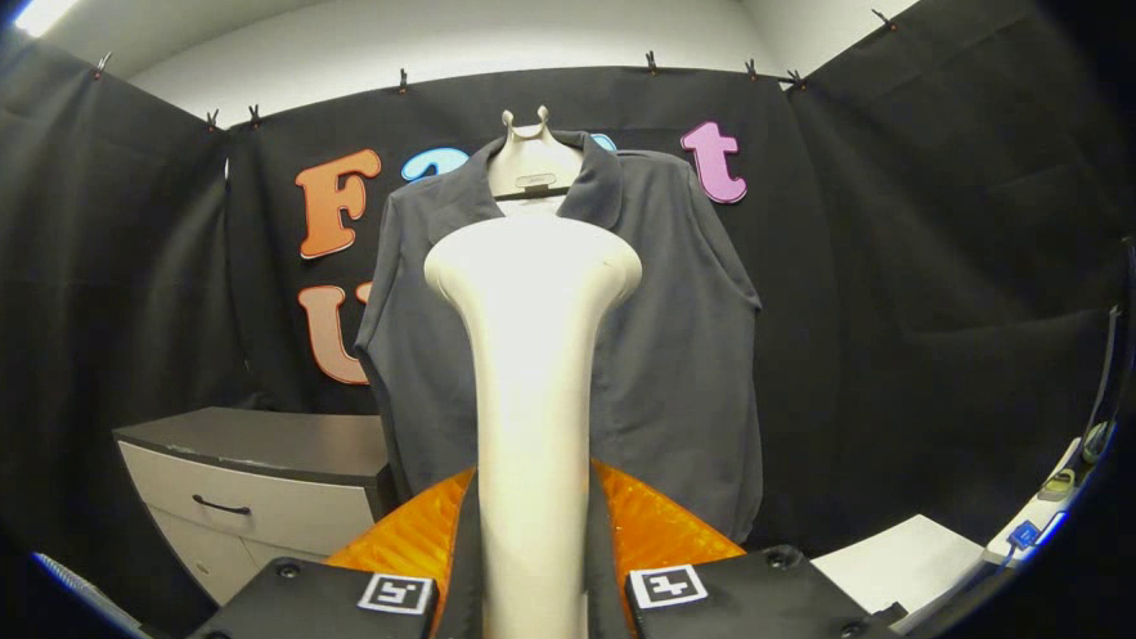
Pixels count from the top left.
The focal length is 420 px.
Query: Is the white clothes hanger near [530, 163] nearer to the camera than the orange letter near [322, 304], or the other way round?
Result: white clothes hanger
